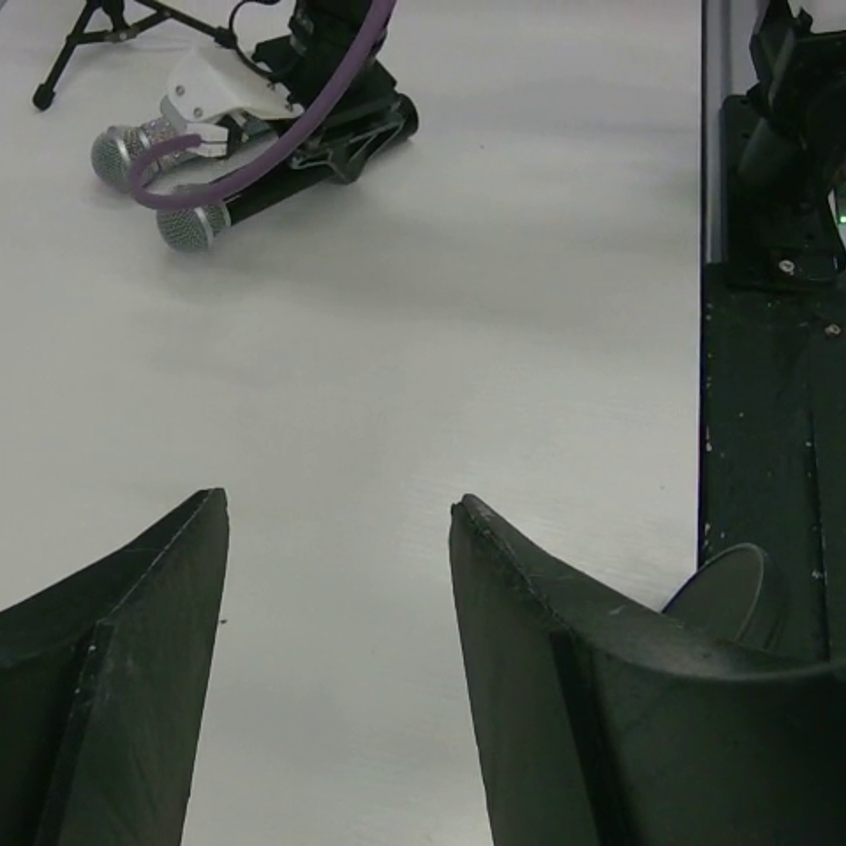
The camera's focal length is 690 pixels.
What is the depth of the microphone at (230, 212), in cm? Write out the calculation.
Actual size: about 13.6 cm
Endpoints: (164, 238), (330, 175)
Size in pixels = sqrt((330 - 164)^2 + (238 - 175)^2) = 178 px
Depth = focal length * actual size / size in pixels = 690 * 13.6 / 178 = 52.7 cm
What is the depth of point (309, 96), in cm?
43.8
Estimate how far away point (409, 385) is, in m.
0.469
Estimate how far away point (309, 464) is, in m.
0.448
